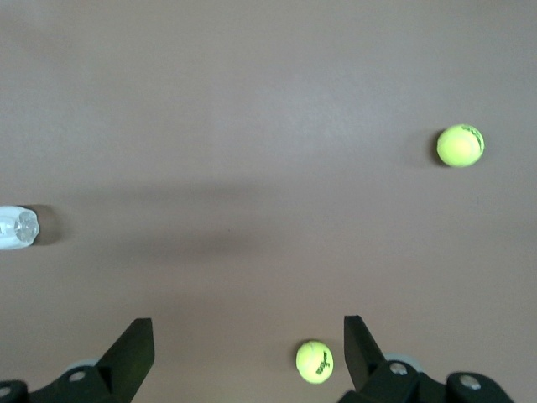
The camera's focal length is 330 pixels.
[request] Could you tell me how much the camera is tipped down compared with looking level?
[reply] 80 deg
